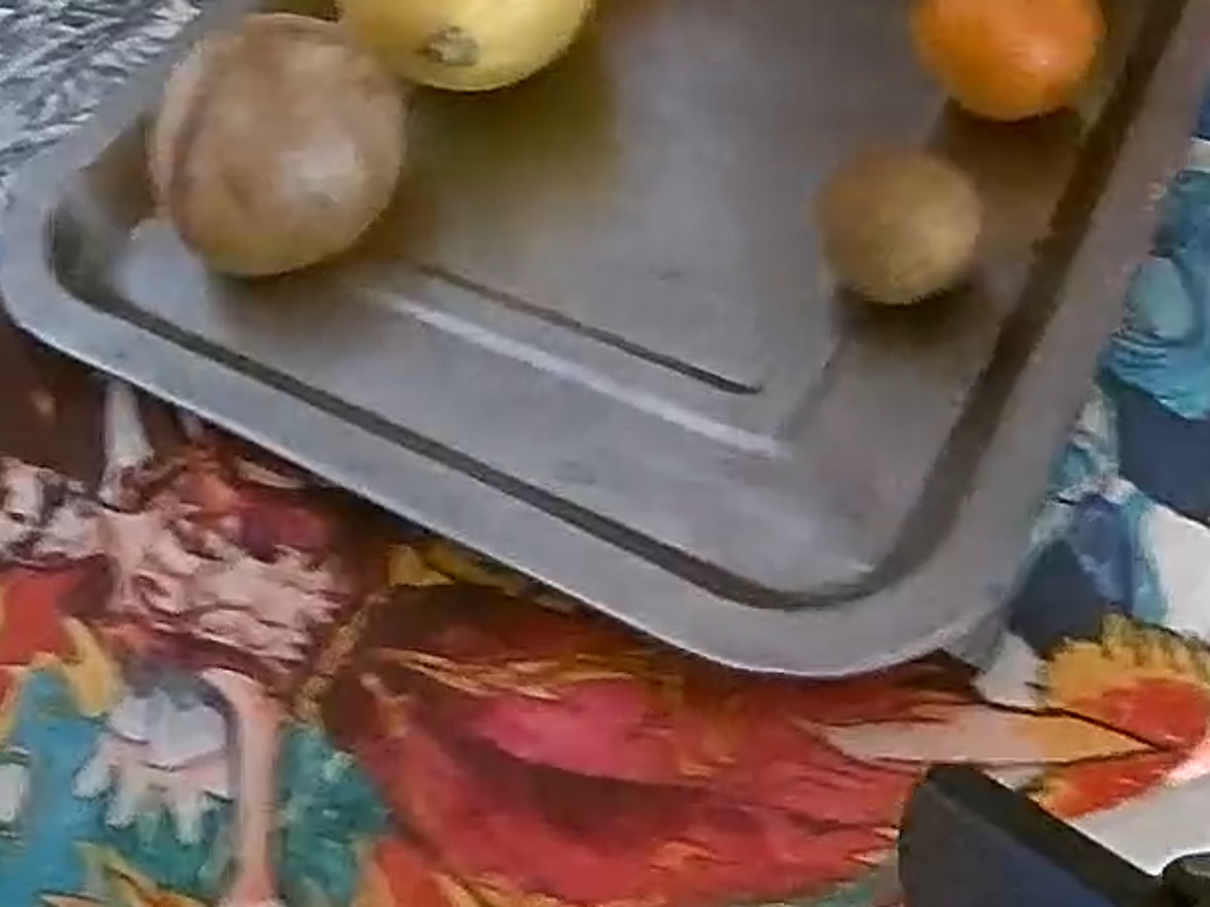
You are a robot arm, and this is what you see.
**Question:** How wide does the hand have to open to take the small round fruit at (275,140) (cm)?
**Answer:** 4.8cm

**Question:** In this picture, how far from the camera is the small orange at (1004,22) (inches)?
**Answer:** 9.9in

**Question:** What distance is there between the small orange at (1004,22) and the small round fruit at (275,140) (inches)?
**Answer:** 5.3in

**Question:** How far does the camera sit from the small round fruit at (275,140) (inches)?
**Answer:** 10.3in

